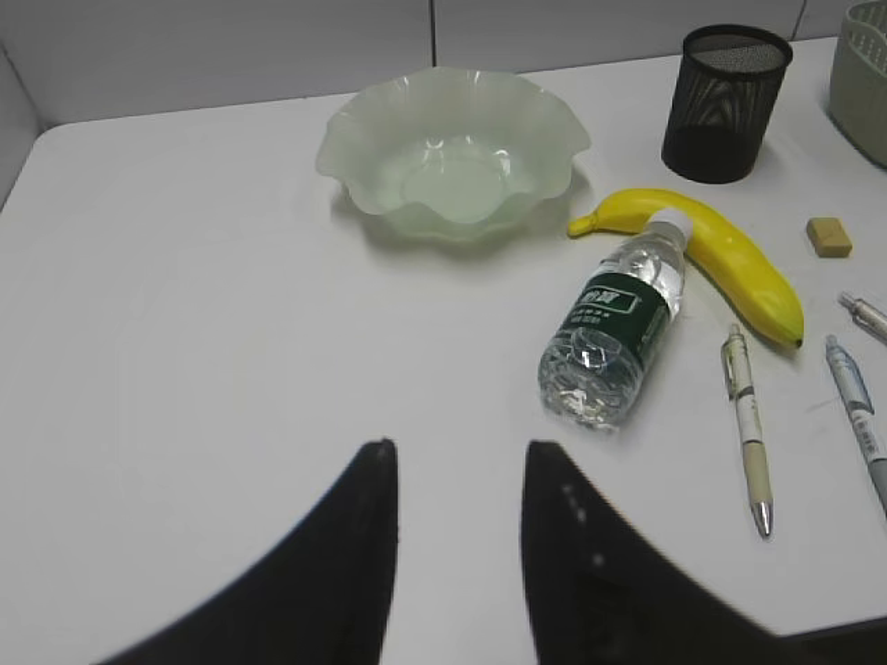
the banana left or right of hand: Right
forward gripper travel left to the banana: 356 mm
